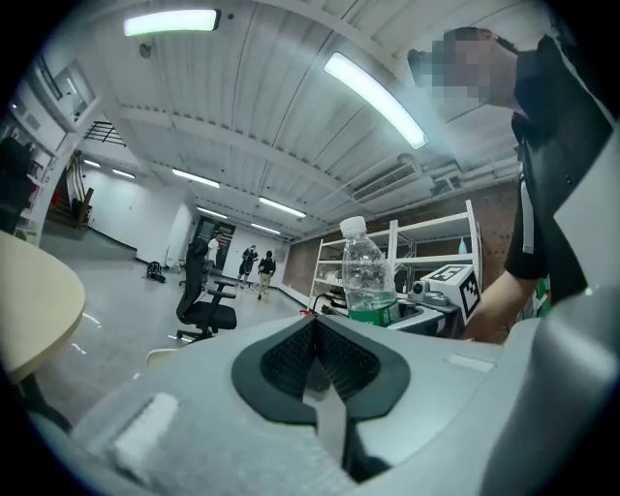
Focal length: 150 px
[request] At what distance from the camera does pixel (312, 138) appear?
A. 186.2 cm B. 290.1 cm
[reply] A. 186.2 cm
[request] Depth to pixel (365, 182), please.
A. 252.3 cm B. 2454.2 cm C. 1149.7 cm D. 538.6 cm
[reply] A. 252.3 cm
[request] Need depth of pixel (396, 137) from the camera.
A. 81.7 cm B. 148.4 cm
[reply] B. 148.4 cm
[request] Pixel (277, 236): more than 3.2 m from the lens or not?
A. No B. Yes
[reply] B. Yes
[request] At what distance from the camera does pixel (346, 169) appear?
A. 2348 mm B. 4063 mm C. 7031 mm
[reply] A. 2348 mm
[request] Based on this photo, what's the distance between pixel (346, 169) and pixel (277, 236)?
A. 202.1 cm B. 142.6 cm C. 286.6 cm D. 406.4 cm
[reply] D. 406.4 cm
